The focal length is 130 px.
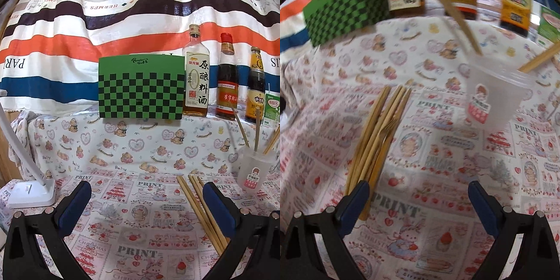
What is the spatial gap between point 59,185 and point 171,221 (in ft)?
0.896

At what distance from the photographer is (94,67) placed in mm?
297

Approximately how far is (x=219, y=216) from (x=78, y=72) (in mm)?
386

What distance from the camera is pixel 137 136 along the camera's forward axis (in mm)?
299

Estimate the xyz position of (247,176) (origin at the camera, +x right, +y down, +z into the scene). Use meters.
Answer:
(0.248, 0.084, 0.223)

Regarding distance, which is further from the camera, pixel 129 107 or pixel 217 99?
pixel 217 99

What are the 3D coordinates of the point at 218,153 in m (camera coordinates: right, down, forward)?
(0.199, 0.032, 0.295)

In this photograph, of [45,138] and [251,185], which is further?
[45,138]

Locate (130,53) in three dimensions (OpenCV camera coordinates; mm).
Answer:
(-29, -243, 315)

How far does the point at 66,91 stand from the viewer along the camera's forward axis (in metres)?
0.305

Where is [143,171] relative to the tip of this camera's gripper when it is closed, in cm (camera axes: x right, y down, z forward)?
(0.3, 4.1, 20.2)

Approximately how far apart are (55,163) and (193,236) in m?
0.421

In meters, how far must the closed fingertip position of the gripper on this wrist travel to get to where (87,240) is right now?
0.137

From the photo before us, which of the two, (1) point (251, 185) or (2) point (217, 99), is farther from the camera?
(2) point (217, 99)

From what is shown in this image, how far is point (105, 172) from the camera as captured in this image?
328mm

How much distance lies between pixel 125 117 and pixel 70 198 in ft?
0.697

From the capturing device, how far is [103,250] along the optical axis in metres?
0.130

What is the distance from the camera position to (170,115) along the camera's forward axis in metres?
0.259

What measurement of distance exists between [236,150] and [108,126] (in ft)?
1.107

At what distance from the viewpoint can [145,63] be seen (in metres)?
0.224

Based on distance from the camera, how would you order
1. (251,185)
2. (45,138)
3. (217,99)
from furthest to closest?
(45,138) > (217,99) > (251,185)

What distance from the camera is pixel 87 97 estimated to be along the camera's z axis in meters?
0.334

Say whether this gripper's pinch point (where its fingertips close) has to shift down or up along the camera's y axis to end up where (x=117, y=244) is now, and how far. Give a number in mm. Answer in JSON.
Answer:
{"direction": "down", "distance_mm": 108}

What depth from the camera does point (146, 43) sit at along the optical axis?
300 mm

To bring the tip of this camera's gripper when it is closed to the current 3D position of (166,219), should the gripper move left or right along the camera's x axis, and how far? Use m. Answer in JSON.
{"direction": "right", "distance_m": 0.037}

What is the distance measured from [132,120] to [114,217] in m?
0.200

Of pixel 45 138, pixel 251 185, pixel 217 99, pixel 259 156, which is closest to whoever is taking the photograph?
pixel 259 156
